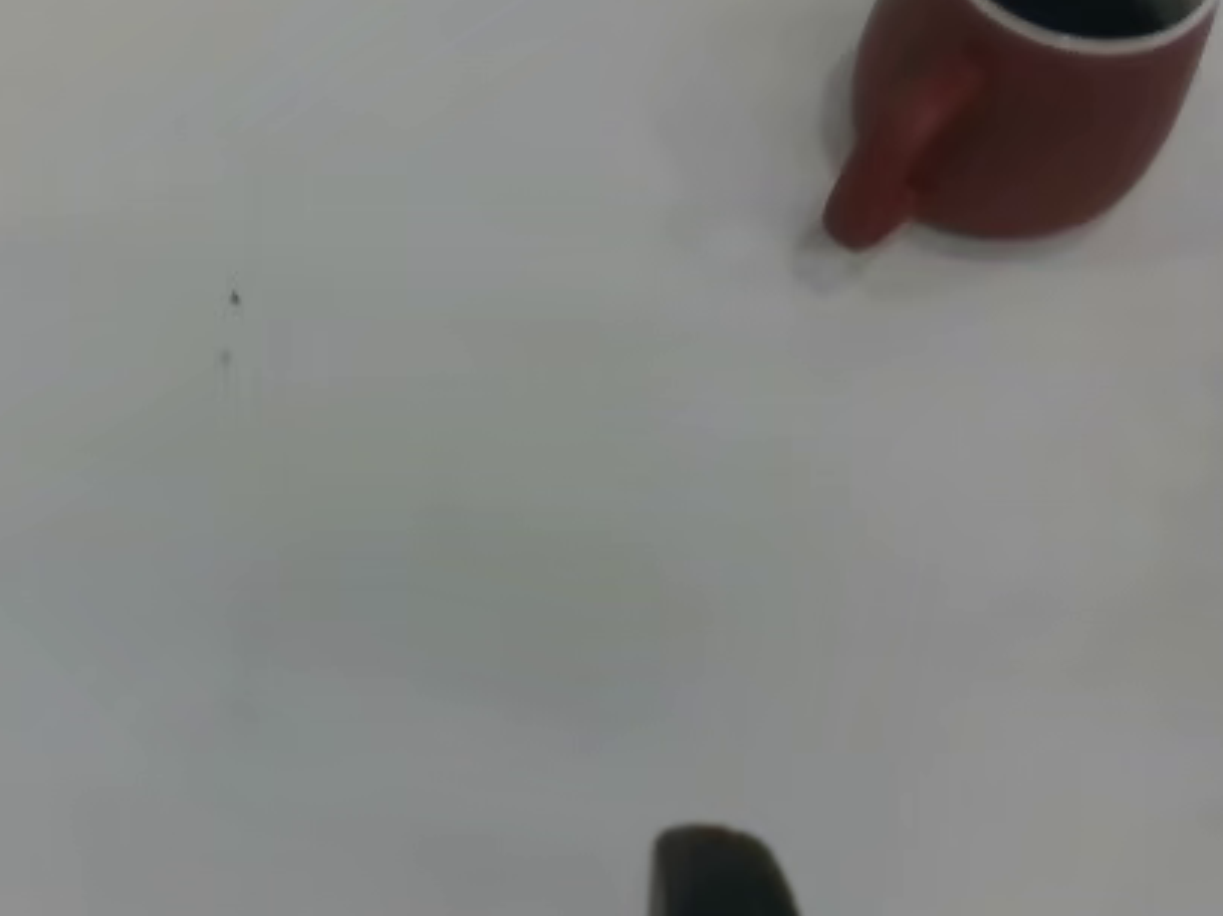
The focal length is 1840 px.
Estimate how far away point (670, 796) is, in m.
0.493
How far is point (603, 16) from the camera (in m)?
0.604
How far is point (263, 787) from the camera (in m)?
0.494
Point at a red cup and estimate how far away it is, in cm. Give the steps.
Position in the image: (998, 128)
Edge pixels: (877, 7), (1171, 124)
Span in the image = √((1171 − 877)² + (124 − 7)²) = 316 px
Actual span ≈ 8.9 cm
Depth = focal length × actual span / span in the image = 1840 × 8.9 / 316 = 51.8 cm
